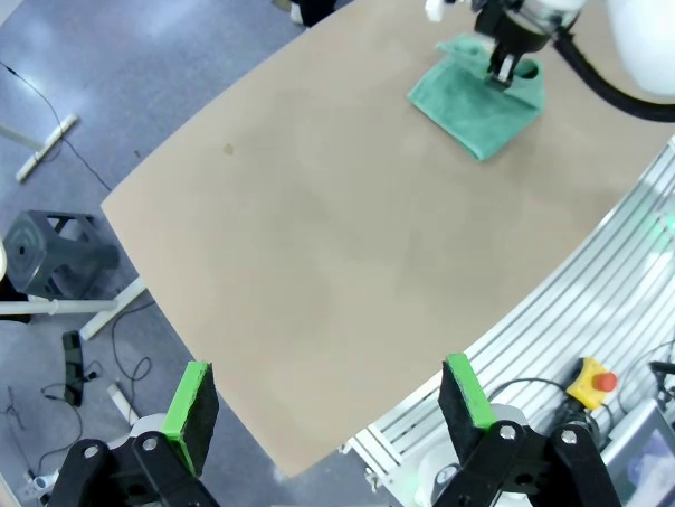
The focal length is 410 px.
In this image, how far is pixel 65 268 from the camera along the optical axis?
5.289 feet

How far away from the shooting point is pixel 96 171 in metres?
1.669

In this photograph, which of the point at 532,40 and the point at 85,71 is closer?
the point at 532,40

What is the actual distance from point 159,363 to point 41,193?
111.9 centimetres

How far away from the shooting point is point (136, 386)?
1.546 metres

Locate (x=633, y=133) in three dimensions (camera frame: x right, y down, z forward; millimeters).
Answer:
(558, -225, 596)

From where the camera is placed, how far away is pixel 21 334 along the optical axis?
1638mm

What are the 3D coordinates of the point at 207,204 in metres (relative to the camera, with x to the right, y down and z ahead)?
(-0.217, -0.083, 0.652)

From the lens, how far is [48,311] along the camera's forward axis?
1135 millimetres

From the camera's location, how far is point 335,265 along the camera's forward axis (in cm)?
62.1

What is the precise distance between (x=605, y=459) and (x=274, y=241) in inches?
30.05

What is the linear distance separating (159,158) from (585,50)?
2.765 feet

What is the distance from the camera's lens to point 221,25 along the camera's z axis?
168.5cm

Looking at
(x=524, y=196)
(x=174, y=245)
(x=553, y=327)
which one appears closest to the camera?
(x=524, y=196)

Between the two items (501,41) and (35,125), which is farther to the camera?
(35,125)

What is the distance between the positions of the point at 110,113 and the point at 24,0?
1.825m

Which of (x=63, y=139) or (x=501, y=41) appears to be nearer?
(x=501, y=41)

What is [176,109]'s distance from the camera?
5.419 ft

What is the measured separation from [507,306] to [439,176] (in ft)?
0.753

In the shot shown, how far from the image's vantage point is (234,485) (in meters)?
1.475

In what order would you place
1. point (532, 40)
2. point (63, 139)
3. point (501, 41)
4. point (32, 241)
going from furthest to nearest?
point (63, 139) > point (32, 241) > point (501, 41) > point (532, 40)

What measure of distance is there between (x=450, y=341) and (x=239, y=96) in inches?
21.38

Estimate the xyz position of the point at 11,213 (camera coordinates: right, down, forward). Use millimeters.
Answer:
(-1798, -227, 1717)
